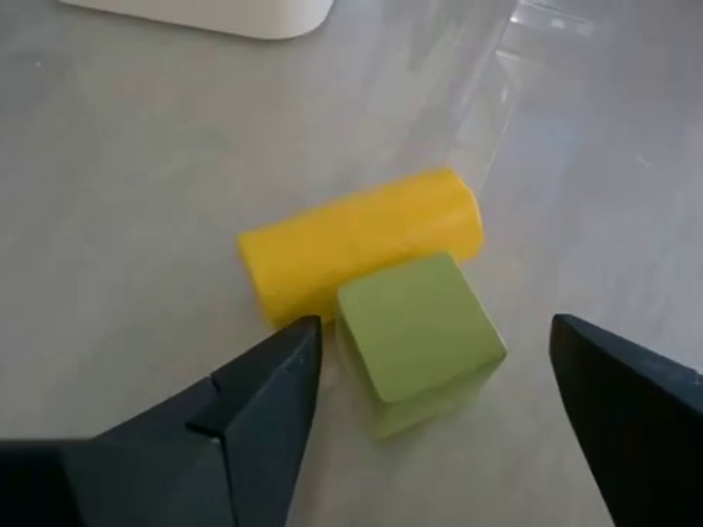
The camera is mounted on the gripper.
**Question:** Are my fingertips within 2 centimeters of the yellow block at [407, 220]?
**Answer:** No.

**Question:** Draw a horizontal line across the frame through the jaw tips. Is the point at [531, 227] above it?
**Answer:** Yes.

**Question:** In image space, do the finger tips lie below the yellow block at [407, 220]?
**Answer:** Yes.

